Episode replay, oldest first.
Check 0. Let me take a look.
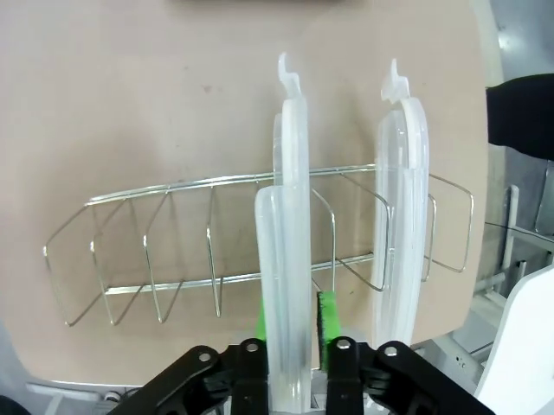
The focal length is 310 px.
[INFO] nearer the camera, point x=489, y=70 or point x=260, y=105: point x=260, y=105
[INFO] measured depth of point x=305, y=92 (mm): 255
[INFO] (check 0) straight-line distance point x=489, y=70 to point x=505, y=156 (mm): 454
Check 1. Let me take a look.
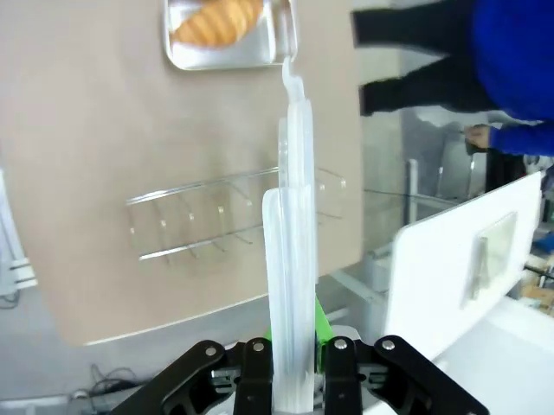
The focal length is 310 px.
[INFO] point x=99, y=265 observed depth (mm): 412
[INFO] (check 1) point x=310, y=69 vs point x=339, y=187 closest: point x=310, y=69
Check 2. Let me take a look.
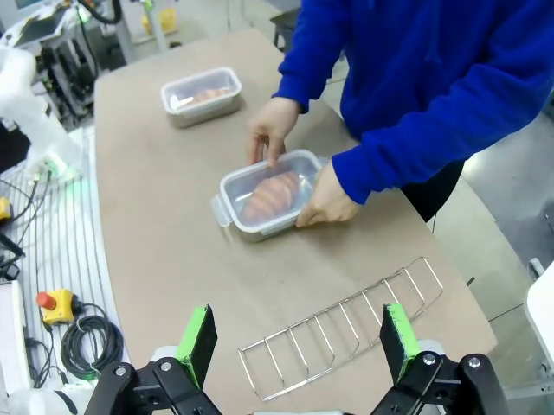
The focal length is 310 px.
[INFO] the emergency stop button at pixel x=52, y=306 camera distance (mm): 558
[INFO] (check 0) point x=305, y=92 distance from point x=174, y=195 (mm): 144
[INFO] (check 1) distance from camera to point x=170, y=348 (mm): 1469
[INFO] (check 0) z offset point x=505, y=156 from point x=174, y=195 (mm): 1041
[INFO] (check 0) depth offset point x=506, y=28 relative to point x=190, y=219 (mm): 934
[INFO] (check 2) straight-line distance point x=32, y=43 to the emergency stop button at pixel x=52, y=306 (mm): 2144
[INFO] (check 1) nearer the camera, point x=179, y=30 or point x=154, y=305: point x=179, y=30
